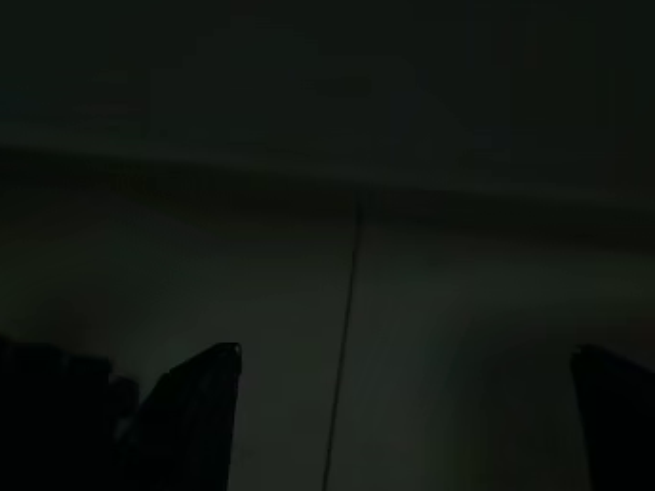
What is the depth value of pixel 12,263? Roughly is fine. ~74 cm
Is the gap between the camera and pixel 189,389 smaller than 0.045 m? no
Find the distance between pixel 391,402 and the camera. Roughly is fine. ~63 cm
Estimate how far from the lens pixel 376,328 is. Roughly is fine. ~65 cm
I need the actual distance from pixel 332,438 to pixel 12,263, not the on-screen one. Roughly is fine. ~36 cm
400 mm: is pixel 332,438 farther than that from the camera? yes
